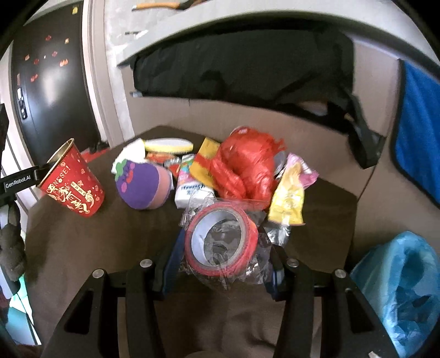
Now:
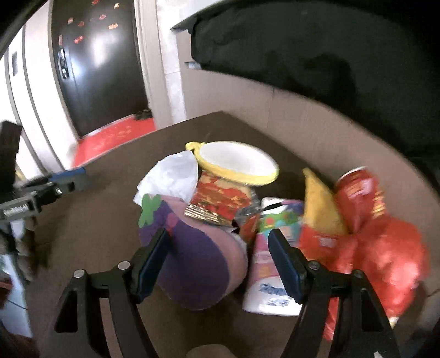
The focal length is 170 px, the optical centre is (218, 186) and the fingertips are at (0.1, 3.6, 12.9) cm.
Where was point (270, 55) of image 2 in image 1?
[182, 78]
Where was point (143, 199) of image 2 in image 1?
[116, 166]
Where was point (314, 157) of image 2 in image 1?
[220, 134]
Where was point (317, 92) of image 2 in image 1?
[211, 94]
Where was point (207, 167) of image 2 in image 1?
[150, 148]
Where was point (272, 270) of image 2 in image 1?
[187, 180]
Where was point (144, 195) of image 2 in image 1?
[116, 164]
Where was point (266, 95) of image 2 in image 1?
[186, 106]
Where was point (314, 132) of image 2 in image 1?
[218, 120]
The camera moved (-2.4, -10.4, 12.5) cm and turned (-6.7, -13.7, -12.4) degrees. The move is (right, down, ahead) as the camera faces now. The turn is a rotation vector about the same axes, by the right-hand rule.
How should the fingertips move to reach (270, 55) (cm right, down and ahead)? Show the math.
Same point in image 1: (182, 78)
Lens distortion: too large to triangulate
Estimated depth ≈ 18.6 cm
Right of the camera ≈ 7.6 cm
Down from the camera ≈ -19.3 cm
Offset = (right, down, depth) - fingertips = (7.6, -19.3, 18.6) - (0.1, 3.6, 12.9) = (7.5, -22.9, 5.7) cm
Between the fingers? no
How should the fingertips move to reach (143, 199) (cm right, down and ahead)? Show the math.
Same point in image 1: (116, 166)
Lens distortion: too large to triangulate
Estimated depth ≈ 13.6 cm
Right of the camera ≈ -6.5 cm
Down from the camera ≈ 1.1 cm
Offset = (right, down, depth) - fingertips = (-6.5, 1.1, 13.6) - (0.1, 3.6, 12.9) = (-6.6, -2.5, 0.7) cm
Between the fingers? no
